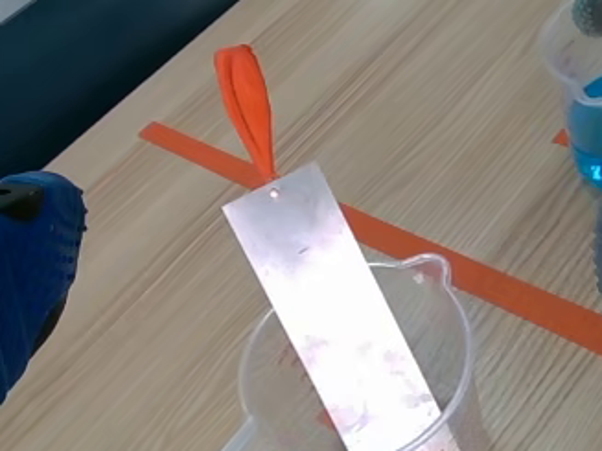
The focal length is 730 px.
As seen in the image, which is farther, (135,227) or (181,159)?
(181,159)

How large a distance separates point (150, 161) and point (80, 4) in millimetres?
253

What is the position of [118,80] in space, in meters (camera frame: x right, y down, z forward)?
(-0.191, -0.152, 0.749)

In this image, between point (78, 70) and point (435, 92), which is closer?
point (435, 92)

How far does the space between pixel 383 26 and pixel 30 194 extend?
20.58 inches

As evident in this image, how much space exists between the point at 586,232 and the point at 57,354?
327 millimetres

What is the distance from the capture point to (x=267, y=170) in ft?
0.958

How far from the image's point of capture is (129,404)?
415 mm

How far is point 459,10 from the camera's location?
56.8 centimetres

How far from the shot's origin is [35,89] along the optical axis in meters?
0.711

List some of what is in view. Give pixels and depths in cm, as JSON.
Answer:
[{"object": "plate", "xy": [339, 332], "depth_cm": 30.3}]

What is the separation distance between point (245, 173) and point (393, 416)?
259 millimetres

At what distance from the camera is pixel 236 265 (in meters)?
0.462

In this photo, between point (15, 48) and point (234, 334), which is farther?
point (15, 48)

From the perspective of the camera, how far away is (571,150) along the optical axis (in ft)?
1.284

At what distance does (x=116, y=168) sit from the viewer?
58.8cm

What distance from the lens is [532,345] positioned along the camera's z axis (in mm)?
351

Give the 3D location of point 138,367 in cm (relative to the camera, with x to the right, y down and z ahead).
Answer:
(-9.7, 8.5, 43.2)
